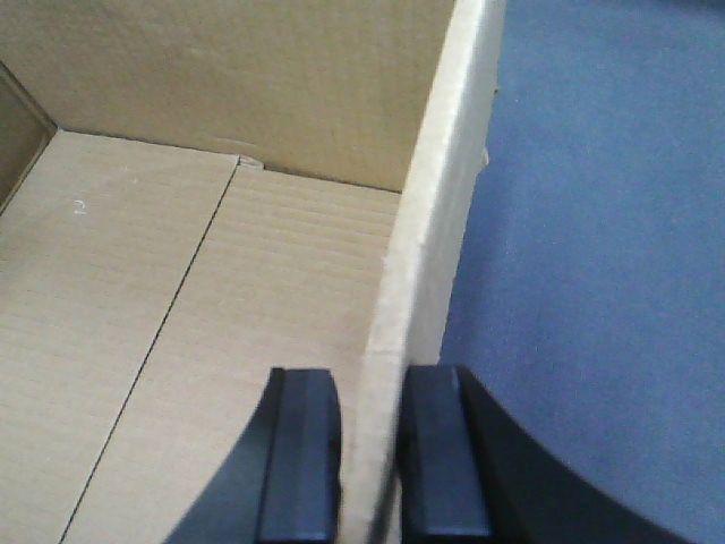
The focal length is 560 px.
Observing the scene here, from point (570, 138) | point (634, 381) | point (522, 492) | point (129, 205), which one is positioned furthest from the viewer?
point (570, 138)

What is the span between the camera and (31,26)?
30.2 cm

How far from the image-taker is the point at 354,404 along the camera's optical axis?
29.3 centimetres

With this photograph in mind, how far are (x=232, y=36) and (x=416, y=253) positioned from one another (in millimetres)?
210

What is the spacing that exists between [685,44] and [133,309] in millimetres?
686

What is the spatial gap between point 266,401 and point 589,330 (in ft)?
1.496

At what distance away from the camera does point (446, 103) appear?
0.110 meters

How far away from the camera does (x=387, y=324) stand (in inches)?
3.78

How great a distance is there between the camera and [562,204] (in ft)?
1.837

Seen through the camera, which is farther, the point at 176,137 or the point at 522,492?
the point at 176,137

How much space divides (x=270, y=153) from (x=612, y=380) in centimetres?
33.9

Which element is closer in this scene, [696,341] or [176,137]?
[176,137]

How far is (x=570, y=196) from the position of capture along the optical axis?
1.856 ft

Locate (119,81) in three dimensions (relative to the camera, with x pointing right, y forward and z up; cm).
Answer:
(-13.9, 32.4, 9.9)

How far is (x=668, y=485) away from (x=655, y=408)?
0.193 ft

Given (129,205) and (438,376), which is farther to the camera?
(129,205)

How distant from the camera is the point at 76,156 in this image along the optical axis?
0.382 m

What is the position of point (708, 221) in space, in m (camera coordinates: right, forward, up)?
(0.334, 0.544, 0.031)

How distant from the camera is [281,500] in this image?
2.88 inches

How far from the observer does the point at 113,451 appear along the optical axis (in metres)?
0.285

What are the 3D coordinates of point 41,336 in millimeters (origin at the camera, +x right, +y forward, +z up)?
(-183, 322, -47)

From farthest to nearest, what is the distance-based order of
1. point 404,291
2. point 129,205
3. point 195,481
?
point 129,205 → point 195,481 → point 404,291
